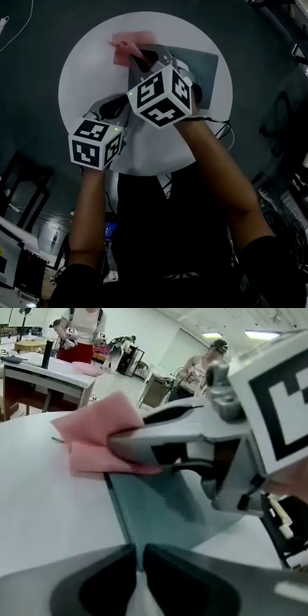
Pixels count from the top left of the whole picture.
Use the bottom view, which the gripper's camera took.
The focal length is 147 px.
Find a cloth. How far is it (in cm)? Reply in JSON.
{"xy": [97, 432], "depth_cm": 14.8}
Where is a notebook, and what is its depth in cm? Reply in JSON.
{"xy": [160, 506], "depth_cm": 14.3}
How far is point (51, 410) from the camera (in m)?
1.043
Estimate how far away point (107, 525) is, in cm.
12.4
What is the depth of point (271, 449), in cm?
7.1
